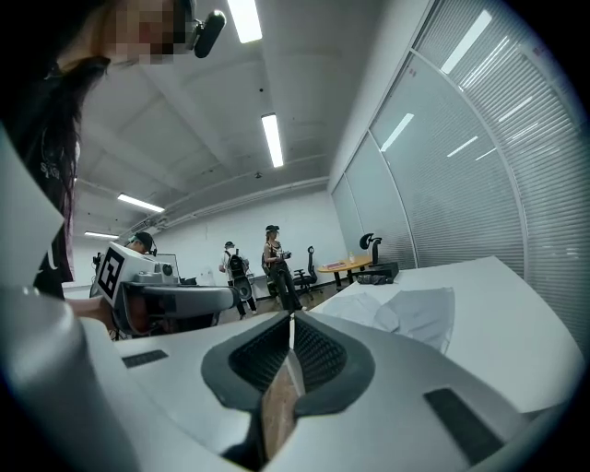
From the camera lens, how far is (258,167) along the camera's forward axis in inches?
131.98

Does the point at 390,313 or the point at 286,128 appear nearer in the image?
the point at 390,313

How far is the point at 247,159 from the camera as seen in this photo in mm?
2998

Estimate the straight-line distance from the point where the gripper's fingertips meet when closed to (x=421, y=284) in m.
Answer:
0.845

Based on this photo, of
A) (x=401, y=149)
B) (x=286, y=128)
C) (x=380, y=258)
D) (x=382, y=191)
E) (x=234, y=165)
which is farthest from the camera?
(x=234, y=165)

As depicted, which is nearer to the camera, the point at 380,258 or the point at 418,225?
the point at 418,225

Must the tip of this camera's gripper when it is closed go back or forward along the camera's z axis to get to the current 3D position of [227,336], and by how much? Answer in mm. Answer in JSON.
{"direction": "back", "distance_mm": 46}

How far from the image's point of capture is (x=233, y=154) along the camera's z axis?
2.706m

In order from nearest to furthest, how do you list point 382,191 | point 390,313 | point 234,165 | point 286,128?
point 390,313, point 382,191, point 286,128, point 234,165

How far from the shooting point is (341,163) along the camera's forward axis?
2.317 m

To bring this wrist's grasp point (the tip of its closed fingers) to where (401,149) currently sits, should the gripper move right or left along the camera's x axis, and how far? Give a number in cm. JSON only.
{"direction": "right", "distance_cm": 105.2}

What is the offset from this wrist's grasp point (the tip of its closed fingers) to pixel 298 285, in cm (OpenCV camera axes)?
(6.0, 97.1, 285.3)

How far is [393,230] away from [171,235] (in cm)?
522.5

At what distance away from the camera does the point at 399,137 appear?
1001 mm

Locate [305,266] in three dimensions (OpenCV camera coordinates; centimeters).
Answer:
(23.0, 66.4, 321.5)

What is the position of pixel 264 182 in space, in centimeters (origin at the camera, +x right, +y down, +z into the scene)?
(-82.7, -147.8, 344.7)

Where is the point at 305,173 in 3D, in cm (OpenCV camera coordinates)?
(25.8, -170.5, 346.1)

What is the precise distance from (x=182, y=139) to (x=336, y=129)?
288.5 cm

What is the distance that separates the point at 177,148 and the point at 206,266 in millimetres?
2798

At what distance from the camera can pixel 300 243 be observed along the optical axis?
3.288 metres

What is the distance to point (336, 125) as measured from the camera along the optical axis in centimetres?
201.9

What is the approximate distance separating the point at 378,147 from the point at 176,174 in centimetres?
409.1

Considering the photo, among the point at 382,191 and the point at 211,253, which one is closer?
the point at 382,191

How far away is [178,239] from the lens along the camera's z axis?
10.921 feet

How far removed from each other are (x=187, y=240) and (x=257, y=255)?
2134mm

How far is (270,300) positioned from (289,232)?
167.3cm

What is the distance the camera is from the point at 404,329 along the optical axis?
0.330 m
